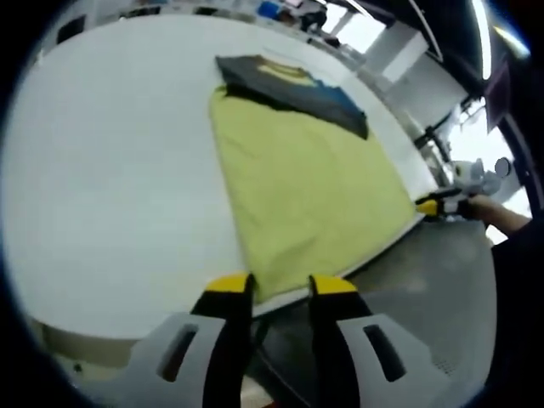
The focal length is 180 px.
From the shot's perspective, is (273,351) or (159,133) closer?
(273,351)

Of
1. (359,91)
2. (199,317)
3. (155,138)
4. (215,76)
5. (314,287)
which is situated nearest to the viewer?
(199,317)

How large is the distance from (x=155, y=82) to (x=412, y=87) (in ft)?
17.564

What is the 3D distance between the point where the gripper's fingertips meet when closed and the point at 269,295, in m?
0.022

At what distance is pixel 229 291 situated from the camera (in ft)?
0.282

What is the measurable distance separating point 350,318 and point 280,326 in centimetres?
7.8

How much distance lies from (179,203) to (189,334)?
98 millimetres

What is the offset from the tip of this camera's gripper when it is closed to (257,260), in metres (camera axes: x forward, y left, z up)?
(0.005, 0.013, 0.005)

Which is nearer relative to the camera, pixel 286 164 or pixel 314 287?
pixel 314 287

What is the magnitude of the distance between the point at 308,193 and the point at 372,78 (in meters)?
4.000

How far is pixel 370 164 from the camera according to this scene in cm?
29.2

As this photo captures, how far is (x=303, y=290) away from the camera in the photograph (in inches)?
5.40

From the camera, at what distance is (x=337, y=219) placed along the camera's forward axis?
0.189m

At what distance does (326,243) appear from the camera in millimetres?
168

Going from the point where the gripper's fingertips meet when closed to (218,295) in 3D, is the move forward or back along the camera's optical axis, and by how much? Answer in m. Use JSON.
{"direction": "back", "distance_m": 0.042}

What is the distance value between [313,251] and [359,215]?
0.309 feet

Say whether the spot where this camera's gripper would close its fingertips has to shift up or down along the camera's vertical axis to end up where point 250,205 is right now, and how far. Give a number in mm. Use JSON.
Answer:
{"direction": "up", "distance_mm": 46}

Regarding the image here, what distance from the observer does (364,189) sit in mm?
244

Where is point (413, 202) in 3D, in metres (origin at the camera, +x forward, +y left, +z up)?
(0.330, -0.309, -0.008)

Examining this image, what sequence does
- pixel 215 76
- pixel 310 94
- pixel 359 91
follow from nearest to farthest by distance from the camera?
pixel 215 76
pixel 310 94
pixel 359 91

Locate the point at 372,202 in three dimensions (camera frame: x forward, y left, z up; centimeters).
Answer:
(24.0, -13.8, -0.5)

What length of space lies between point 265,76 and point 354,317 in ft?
1.186

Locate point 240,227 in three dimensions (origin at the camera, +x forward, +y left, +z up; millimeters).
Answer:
(137, 30, -22)

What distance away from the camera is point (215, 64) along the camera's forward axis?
248 mm

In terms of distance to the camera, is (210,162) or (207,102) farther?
(207,102)

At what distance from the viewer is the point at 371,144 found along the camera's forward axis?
343mm

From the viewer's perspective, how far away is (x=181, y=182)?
5.24 inches
